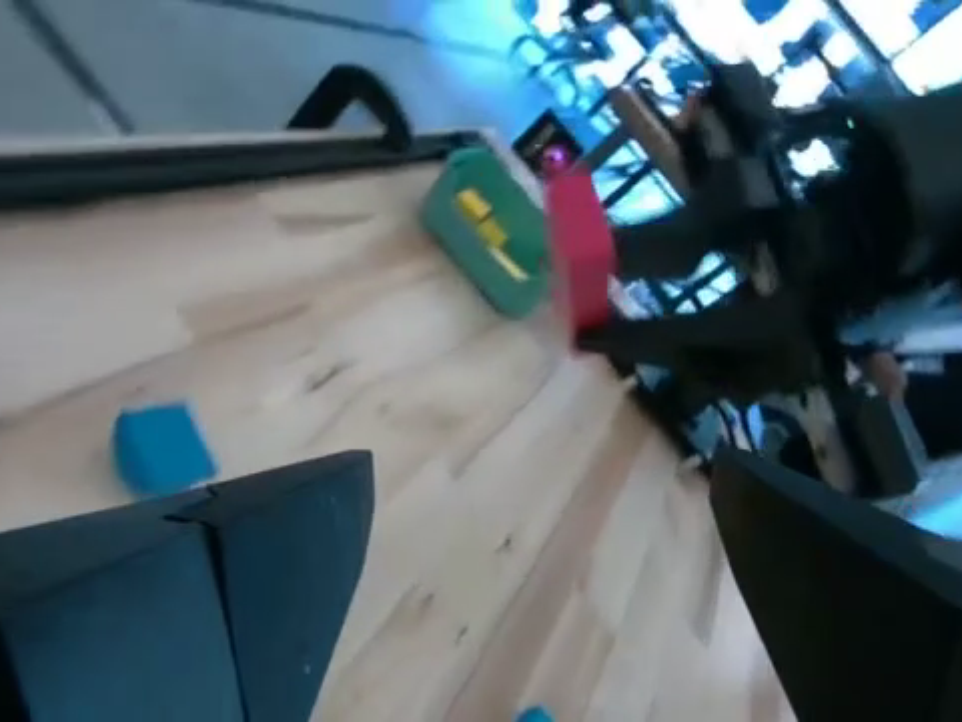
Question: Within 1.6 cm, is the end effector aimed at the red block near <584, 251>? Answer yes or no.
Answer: no

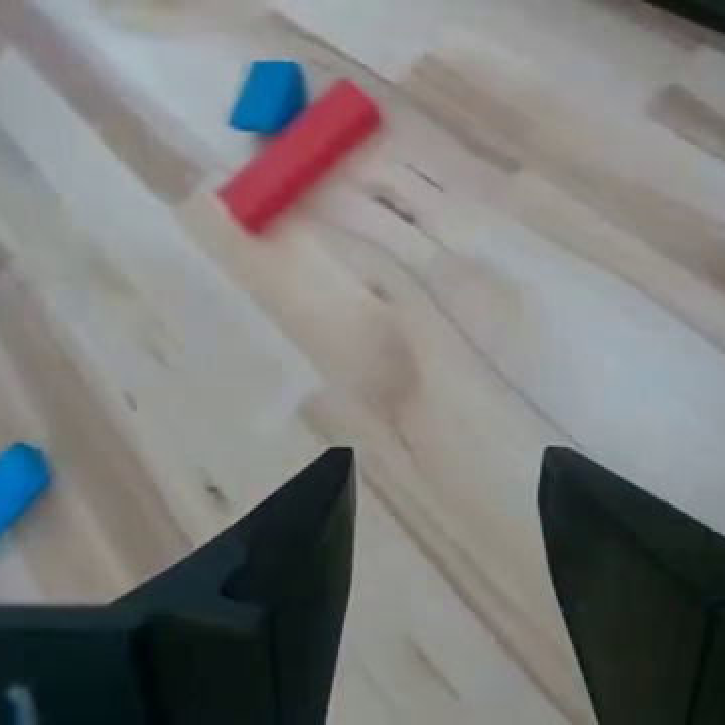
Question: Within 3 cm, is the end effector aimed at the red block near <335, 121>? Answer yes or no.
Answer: no

